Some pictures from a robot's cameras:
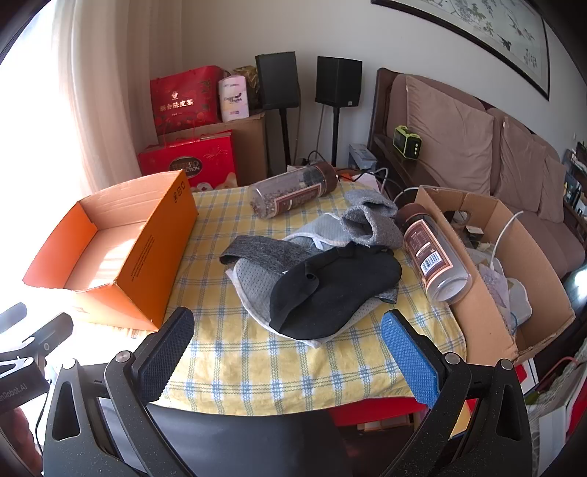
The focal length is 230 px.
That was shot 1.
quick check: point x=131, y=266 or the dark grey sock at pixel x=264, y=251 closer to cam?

Point x=131, y=266 is nearer the lens.

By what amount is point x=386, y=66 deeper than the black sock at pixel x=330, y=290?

My estimate is 0.531 metres.

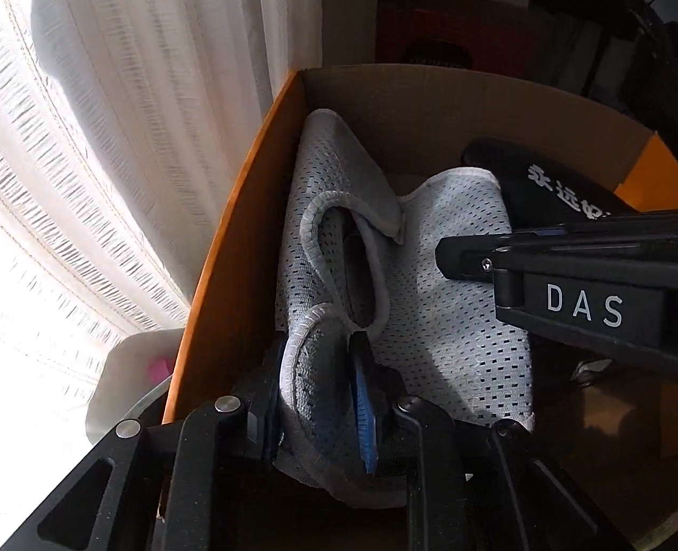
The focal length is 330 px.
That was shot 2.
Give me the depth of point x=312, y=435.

Approximately 0.085 metres.

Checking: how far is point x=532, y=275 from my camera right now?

Somewhere near 0.093 metres.

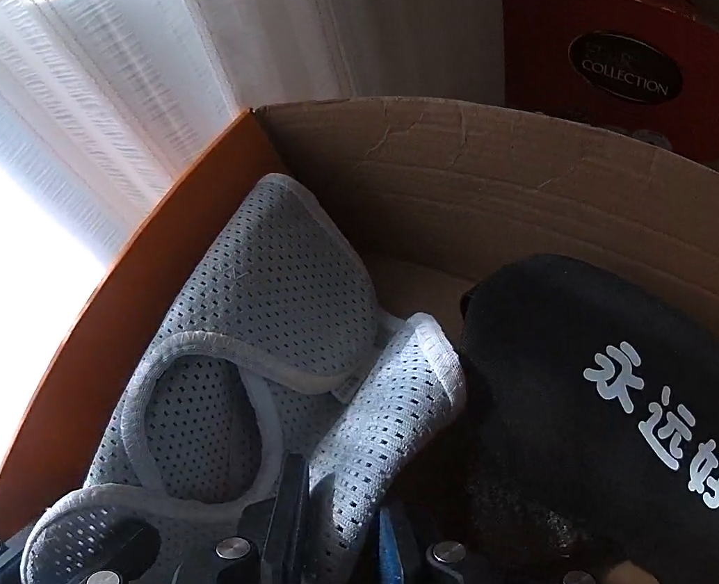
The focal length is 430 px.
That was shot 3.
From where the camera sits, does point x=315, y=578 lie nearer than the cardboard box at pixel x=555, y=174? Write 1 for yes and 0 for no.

1

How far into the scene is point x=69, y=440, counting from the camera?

Depth: 0.122 metres.

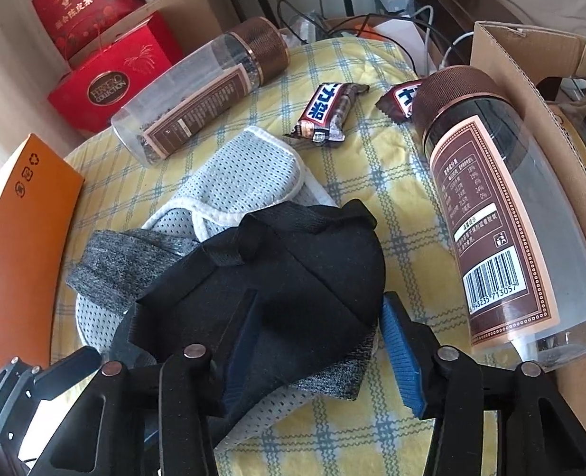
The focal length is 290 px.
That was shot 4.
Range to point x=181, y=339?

Roughly 0.128 metres from the viewpoint.

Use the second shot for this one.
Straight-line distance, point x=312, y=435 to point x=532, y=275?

Around 0.083 metres, point to point.

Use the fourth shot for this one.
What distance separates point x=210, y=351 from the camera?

0.080 metres.

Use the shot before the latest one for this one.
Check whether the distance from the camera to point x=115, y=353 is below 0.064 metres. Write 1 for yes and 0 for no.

0

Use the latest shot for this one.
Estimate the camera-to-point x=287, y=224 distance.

I'd estimate 0.136 metres.

